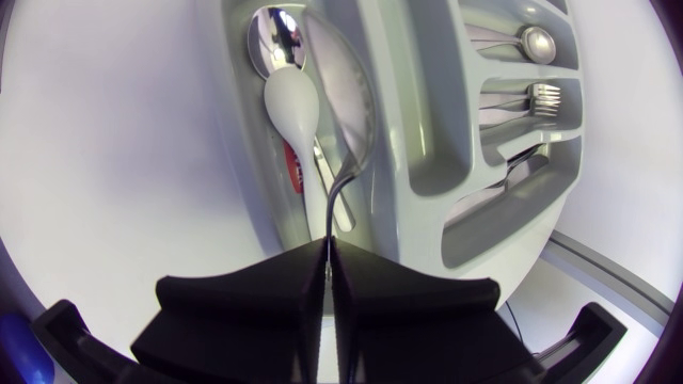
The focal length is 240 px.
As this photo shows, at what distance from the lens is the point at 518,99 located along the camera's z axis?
6.91 inches

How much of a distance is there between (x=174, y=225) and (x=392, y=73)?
0.143m

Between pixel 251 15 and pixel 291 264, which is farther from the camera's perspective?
pixel 251 15

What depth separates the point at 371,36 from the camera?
0.089 meters

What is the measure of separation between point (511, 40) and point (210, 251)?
0.307 metres

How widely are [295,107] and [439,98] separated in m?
0.079

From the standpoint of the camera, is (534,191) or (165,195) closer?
(165,195)

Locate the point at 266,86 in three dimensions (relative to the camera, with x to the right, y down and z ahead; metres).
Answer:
(-0.032, -0.046, 0.111)

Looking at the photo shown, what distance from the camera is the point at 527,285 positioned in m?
0.522

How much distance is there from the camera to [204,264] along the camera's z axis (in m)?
0.133

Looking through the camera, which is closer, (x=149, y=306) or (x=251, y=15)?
(x=251, y=15)

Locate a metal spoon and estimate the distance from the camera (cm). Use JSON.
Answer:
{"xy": [344, 90], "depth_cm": 10.6}

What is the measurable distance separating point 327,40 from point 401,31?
0.050m

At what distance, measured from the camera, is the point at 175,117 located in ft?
0.353

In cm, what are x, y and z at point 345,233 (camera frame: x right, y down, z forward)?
(0.8, 3.3, 15.0)

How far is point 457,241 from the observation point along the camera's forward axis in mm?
161

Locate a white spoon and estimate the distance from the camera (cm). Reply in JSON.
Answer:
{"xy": [290, 101], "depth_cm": 11.3}

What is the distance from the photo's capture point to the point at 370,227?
0.466ft

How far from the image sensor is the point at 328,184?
136 millimetres
